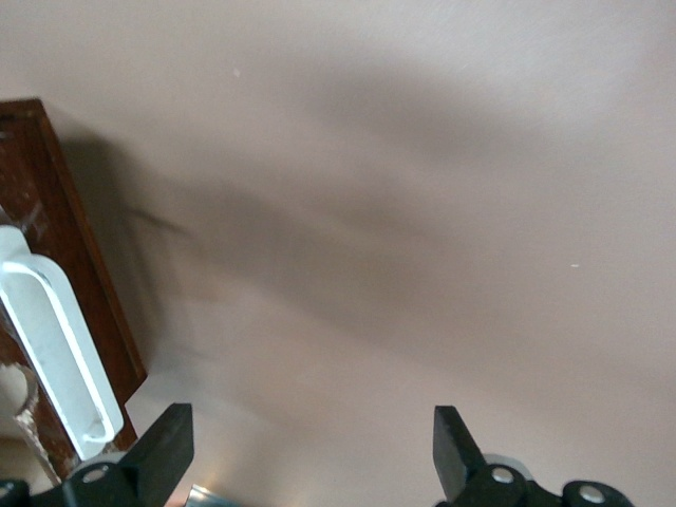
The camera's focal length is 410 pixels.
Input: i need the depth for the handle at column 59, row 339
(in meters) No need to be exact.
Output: Around 0.33 m.
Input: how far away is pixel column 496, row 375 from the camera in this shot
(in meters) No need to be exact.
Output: Around 0.43 m.
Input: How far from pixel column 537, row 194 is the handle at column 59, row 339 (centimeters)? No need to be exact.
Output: Around 41 cm.
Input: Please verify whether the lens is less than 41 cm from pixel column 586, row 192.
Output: Yep.
